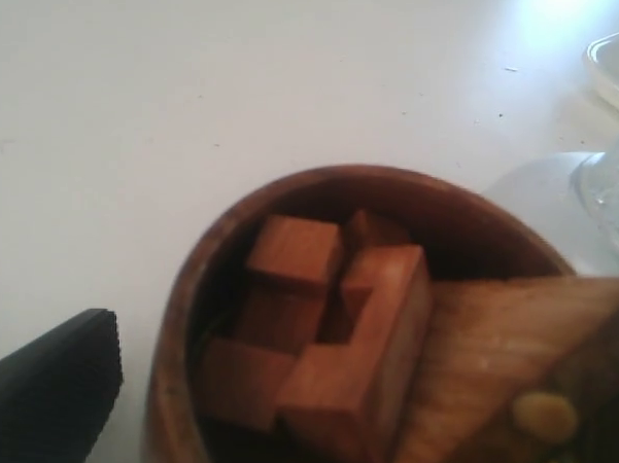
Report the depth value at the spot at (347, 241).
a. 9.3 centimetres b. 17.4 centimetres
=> a
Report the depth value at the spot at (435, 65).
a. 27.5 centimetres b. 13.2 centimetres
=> a
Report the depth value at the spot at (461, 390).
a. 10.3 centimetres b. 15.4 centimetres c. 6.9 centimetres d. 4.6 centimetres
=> c
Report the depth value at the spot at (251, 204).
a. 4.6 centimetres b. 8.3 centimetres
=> b
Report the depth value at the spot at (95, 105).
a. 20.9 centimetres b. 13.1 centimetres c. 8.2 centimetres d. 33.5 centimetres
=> a
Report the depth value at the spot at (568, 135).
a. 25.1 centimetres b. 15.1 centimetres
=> a
